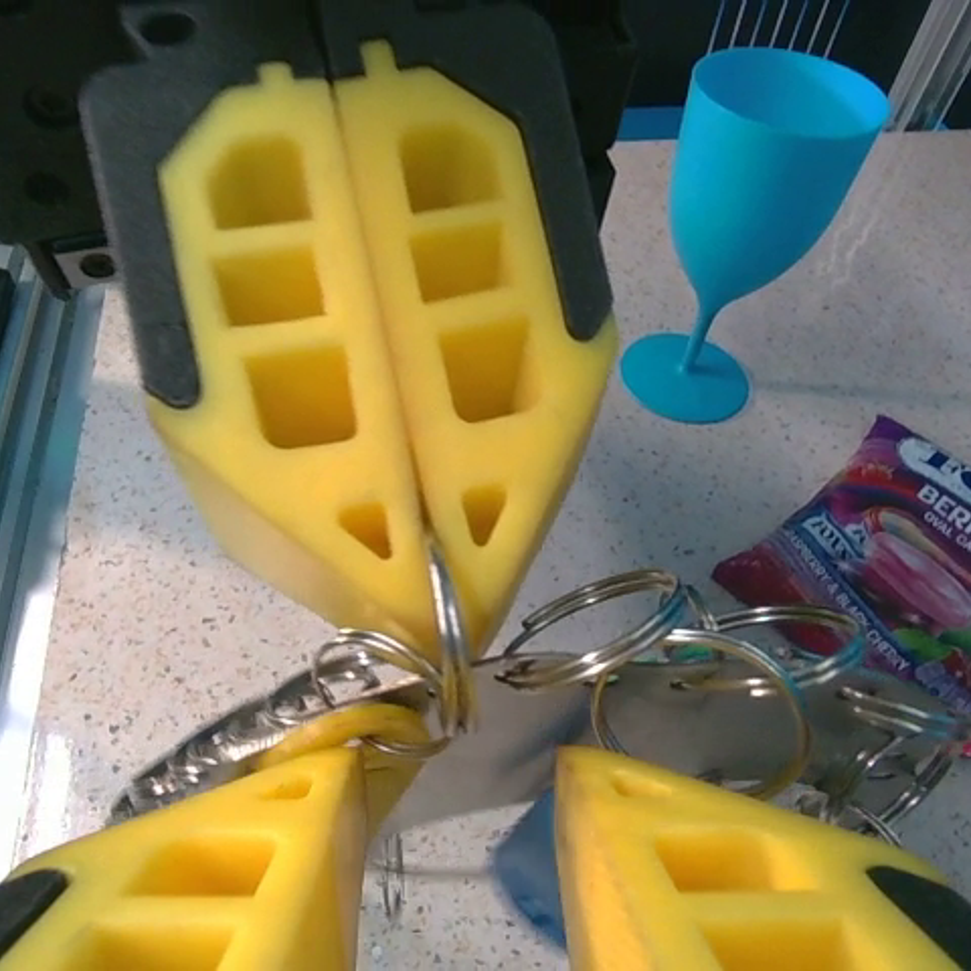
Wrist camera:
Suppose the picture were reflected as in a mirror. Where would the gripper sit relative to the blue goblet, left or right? right
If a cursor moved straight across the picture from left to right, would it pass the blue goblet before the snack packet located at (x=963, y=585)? yes
